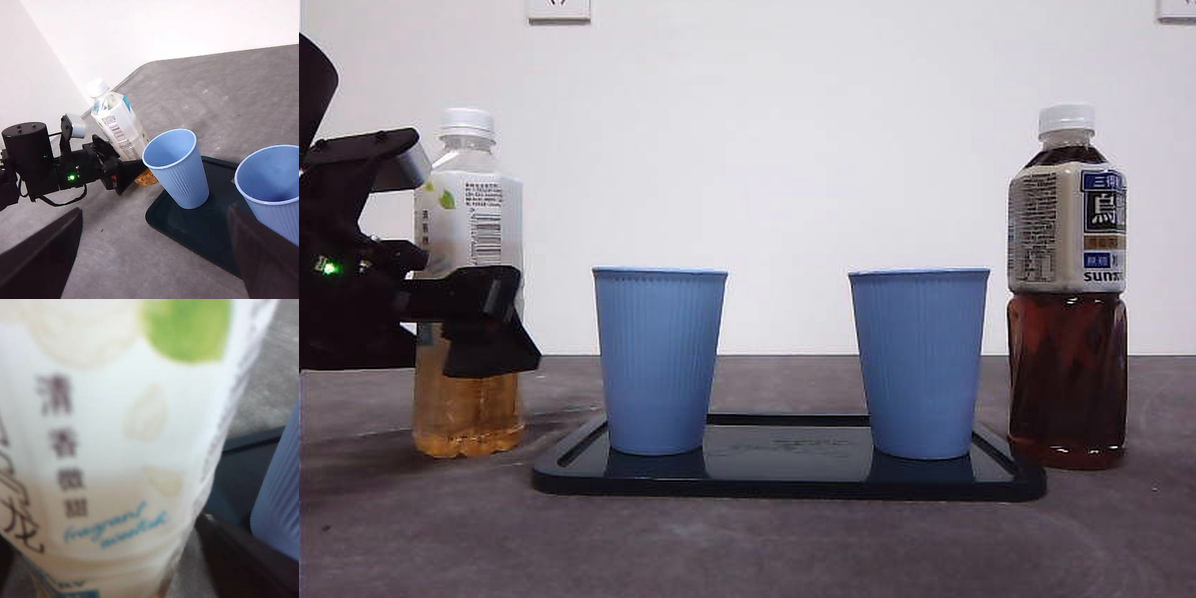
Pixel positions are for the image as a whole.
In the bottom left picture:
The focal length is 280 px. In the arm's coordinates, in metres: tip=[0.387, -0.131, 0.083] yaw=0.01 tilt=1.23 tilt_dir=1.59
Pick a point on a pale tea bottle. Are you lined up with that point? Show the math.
Pale tea bottle: at (91, 442)
Going straight down, the gripper lands at: (113, 576)
Gap right in the picture ≈ -0.001 m
Gap up in the picture ≈ -0.041 m, after correcting for the viewing angle (in raw pixels, the point is above the landing spot)
Picture right, in the arm's axes = (cos(yaw), sin(yaw)) = (cos(0.01), sin(0.01)) = (1.000, 0.010)
Picture up, in the arm's axes = (-sin(yaw), cos(yaw)) = (-0.010, 1.000)
Move = gap right × picture right + gap up × picture up = -0.001 × (1.000, 0.010) + (-0.041) × (-0.010, 1.000) = (-0.001, -0.041) m
New position = tip + move = (0.387, -0.131) + (-0.001, -0.041) = (0.386, -0.172) m
Length of the move = √((-0.001)² + (-0.041)²) = 0.041 m
Lined up (within 0.02 m)? 0.041 ≥ 0.02, so no
